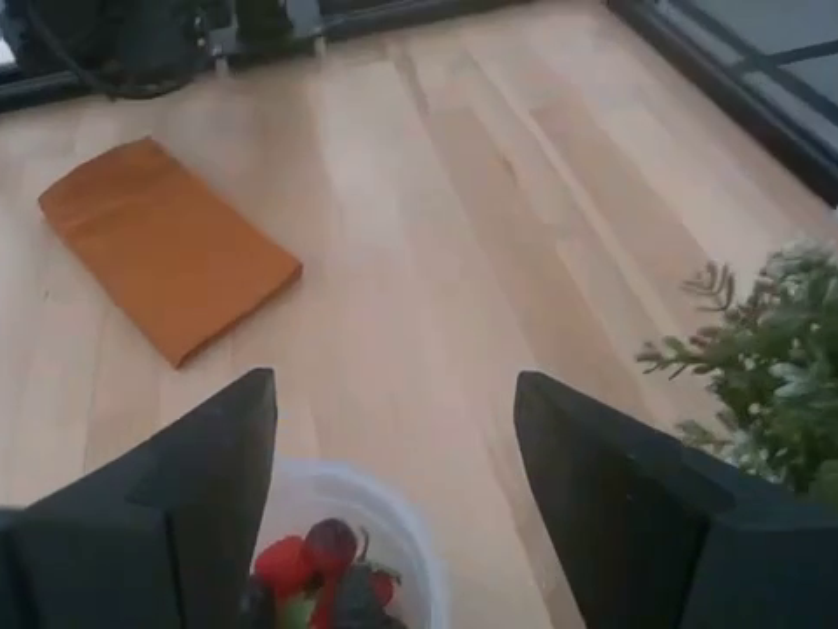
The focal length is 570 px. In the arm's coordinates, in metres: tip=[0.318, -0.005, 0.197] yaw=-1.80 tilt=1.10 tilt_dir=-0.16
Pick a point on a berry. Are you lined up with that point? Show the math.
Berry: pixel (283, 565)
Going straight down, the gripper lands at: (425, 590)
Offset right in the picture ≈ -0.061 m
Offset up in the picture ≈ 0.025 m
Picture right, in the arm's axes = (cos(yaw), sin(yaw)) = (cos(-1.80), sin(-1.80)) = (-0.227, -0.974)
Picture up, in the arm's axes = (-sin(yaw), cos(yaw)) = (0.974, -0.227)
Move = offset right * picture right + offset up * picture up = -0.061 * (-0.227, -0.974) + 0.025 * (0.974, -0.227) = (0.038, 0.054) m
Target = tip + move = (0.318, -0.005) + (0.038, 0.054) = (0.356, 0.049) m
Length of the move = sqrt(0.038^2 + 0.054^2) = 0.066 m
Lined up (within 0.02 m)? 0.066 >= 0.02, so no
